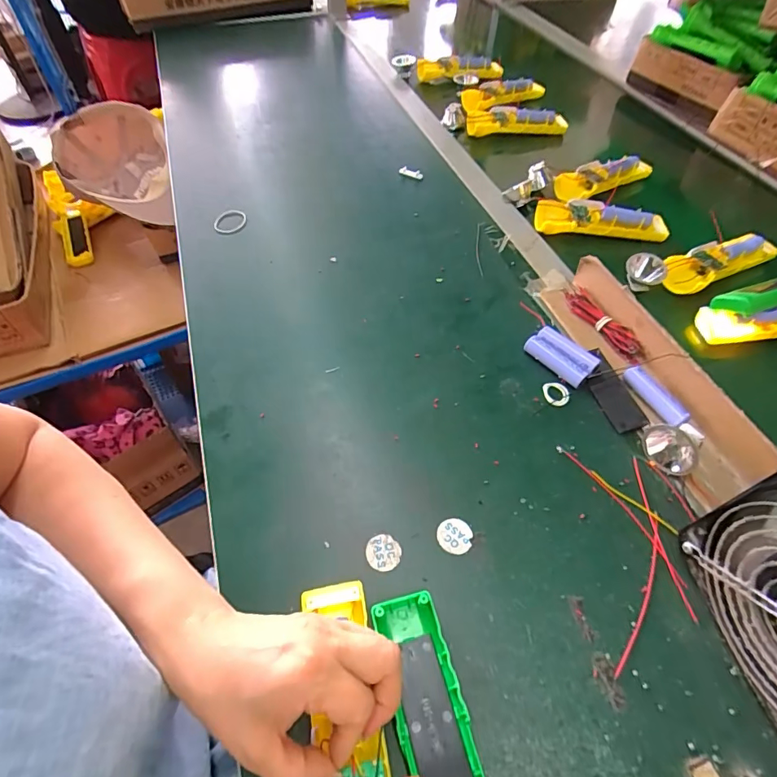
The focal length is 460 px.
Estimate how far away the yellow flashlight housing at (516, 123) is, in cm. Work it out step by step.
Endpoints: (465, 123), (566, 120)
Real size ~ 16.3 cm
Apparent size = sqrt((566 - 465)**2 + (123 - 120)**2) = 101 px
Distance from the camera = focal length * real size / apparent size = 460 * 16.3 / 101 = 74.2 cm
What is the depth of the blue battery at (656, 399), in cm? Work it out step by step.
Endpoints: (627, 367), (683, 424)
Real size ~ 7.2 cm
Apparent size = sqrt((683 - 627)**2 + (424 - 367)**2) = 80 px
Distance from the camera = focal length * real size / apparent size = 460 * 7.2 / 80 = 41.4 cm
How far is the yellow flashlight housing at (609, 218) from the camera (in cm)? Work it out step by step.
Endpoints: (533, 217), (667, 226)
Real size ~ 17.0 cm
Apparent size = sqrt((667 - 533)**2 + (226 - 217)**2) = 134 px
Distance from the camera = focal length * real size / apparent size = 460 * 17.0 / 134 = 58.4 cm
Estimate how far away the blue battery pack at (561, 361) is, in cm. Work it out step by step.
Endpoints: (530, 336), (590, 376)
Real size ~ 7.0 cm
Apparent size = sqrt((590 - 530)**2 + (376 - 336)**2) = 72 px
Distance from the camera = focal length * real size / apparent size = 460 * 7.0 / 72 = 44.7 cm
